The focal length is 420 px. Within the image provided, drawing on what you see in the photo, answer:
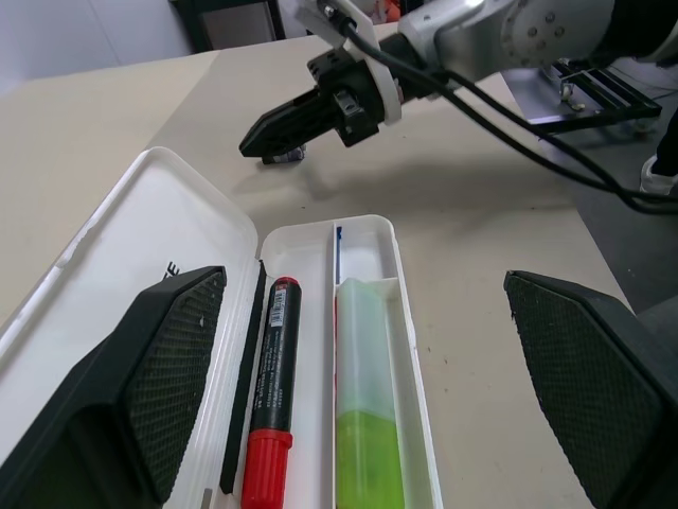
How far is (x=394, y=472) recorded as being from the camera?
16.7 centimetres

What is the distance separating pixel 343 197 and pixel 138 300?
0.26m

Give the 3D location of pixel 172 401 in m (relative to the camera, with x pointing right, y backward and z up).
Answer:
(-0.029, -0.071, -0.025)

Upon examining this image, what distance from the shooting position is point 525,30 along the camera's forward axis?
25.5 centimetres

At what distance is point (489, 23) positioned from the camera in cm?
25.5

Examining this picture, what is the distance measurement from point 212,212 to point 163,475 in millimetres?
202

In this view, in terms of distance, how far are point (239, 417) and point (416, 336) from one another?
99 millimetres

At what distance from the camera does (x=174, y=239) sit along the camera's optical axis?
21.9cm

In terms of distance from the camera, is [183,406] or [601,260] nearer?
[183,406]

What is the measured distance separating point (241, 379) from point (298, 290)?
65 millimetres

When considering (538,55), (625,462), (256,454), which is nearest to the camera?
(625,462)

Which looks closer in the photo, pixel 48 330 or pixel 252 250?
pixel 48 330

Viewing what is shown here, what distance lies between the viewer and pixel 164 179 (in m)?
0.23

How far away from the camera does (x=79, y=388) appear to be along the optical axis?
2.32 inches

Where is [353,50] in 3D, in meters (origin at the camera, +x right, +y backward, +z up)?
(0.009, -0.251, 0.124)

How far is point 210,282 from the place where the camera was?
9.4 centimetres

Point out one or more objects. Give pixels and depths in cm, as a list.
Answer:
- green marker [367,425]: 17.5 cm
- red marker [270,409]: 18.9 cm

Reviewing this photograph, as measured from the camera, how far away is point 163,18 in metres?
1.11
